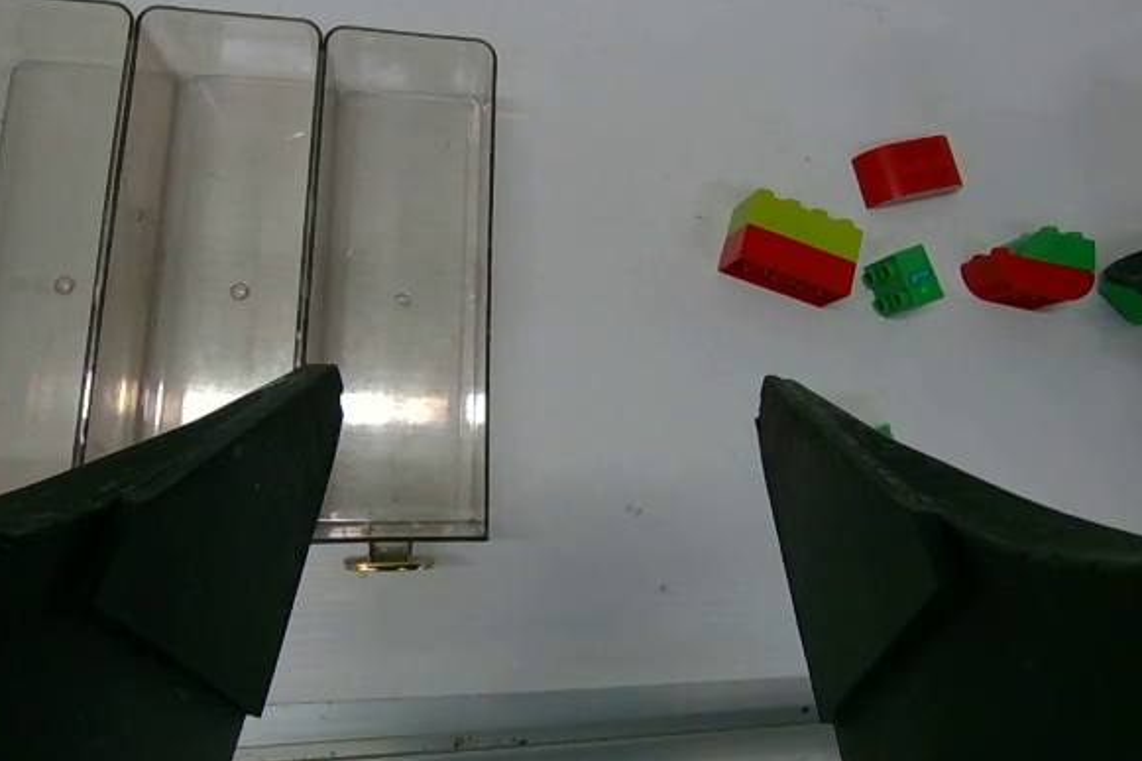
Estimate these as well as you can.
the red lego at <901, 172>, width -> 33 millimetres or so.
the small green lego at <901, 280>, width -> 34 millimetres or so.
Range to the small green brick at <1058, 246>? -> It's about 430 millimetres away.
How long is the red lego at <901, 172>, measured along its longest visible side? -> Maybe 57 millimetres.
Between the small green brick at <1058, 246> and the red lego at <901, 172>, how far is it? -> roughly 96 millimetres
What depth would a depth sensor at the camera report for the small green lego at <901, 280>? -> It's about 413 millimetres away.
